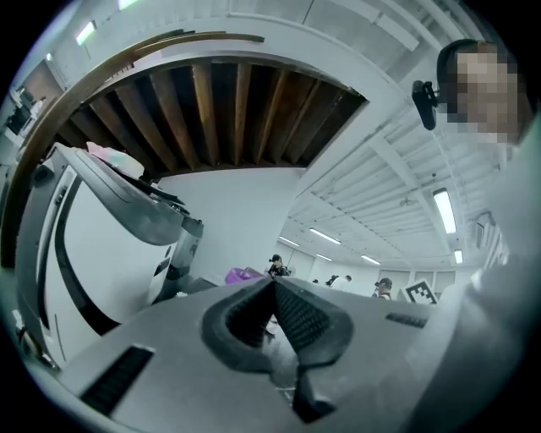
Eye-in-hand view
<question>When you look at this photo, can you tell me which of the two, the point at column 266, row 144 or the point at column 333, row 176, is positioned farther away from the camera that took it?
A: the point at column 333, row 176
B: the point at column 266, row 144</question>
<answer>A: the point at column 333, row 176</answer>
<question>camera distance: the point at column 211, row 175 less than the point at column 166, row 260?
A: Yes
B: No</question>
<answer>B: No</answer>
<question>From where this photo was taken, how far away is the point at column 278, row 216?
A: 0.85m
B: 0.43m
C: 1.68m
D: 3.30m</question>
<answer>C: 1.68m</answer>
<question>How far would I have to move to get from the point at column 333, row 176 to the point at column 166, row 260 in a straight line?
A: 2.26m
B: 1.23m
C: 0.37m
D: 0.67m</question>
<answer>A: 2.26m</answer>
<question>Along the viewing direction, how far away is the point at column 196, row 166?
A: 0.66m
B: 1.44m
C: 3.14m</question>
<answer>B: 1.44m</answer>
